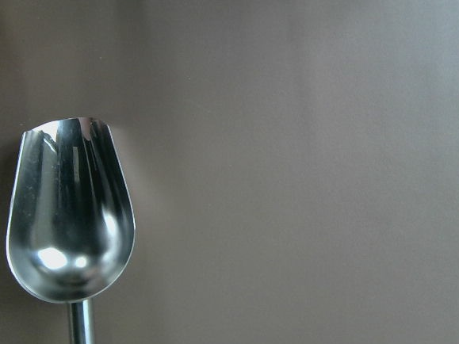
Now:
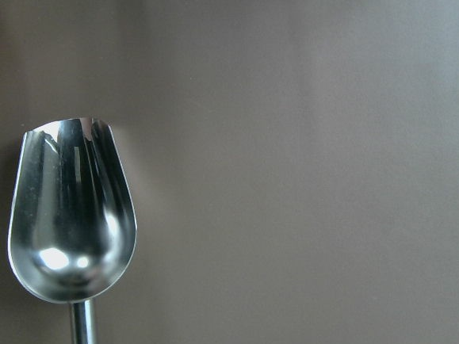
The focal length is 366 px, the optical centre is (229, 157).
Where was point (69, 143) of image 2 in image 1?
[68, 143]
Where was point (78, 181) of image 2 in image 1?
[77, 181]
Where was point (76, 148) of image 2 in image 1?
[75, 148]
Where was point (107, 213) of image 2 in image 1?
[105, 213]
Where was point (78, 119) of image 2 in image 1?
[76, 119]
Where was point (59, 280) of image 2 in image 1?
[57, 280]
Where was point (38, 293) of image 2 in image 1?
[36, 293]
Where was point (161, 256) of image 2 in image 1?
[159, 256]
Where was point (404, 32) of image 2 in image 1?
[402, 34]
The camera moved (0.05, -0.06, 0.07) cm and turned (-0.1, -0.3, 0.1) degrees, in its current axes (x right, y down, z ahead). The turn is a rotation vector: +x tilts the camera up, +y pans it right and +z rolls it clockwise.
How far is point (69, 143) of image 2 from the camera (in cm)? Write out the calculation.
In image 1: (68, 143)
Lens distortion: small
With the camera's turn undone = (68, 143) rotated by (0.1, 0.3, -0.1) degrees = (70, 143)
Shift in x = 70 − 69 = 1 px, too small to triangulate
Estimated depth ≈ 31.1 cm
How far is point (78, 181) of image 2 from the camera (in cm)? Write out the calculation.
In image 1: (77, 181)
Lens distortion: small
With the camera's turn undone = (77, 181) rotated by (0.1, 0.3, -0.1) degrees = (79, 181)
Shift in x = 79 − 78 = 1 px, too small to triangulate
Estimated depth ≈ 30.5 cm
